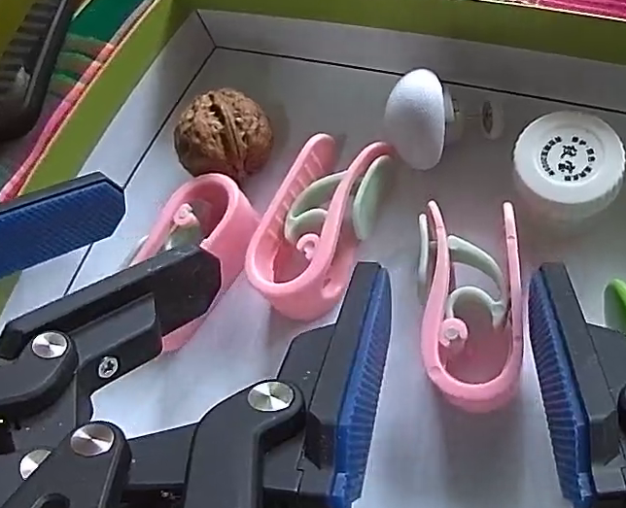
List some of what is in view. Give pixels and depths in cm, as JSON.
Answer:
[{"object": "white cap", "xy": [571, 165], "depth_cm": 12.5}, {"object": "walnut", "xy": [224, 131], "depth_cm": 15.9}]

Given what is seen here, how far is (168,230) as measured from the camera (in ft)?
0.52

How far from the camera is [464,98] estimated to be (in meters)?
0.16

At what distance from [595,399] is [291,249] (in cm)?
9.0

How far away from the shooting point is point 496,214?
147 millimetres

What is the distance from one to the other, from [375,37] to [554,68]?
0.05m

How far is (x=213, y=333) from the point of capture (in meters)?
0.16

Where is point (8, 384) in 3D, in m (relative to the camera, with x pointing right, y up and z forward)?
(-0.054, -0.025, 0.094)

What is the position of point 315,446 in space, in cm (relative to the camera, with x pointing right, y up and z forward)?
(-0.1, -2.7, 8.0)

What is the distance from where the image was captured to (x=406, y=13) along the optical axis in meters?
0.15

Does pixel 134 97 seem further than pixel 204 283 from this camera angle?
Yes

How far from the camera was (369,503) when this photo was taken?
12.9 centimetres

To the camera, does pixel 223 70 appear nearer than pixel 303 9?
No

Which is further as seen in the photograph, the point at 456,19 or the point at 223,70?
the point at 223,70

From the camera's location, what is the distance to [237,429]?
80 millimetres

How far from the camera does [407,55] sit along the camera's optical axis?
16.5 cm

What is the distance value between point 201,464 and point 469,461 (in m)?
0.07

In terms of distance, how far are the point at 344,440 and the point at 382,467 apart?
58mm
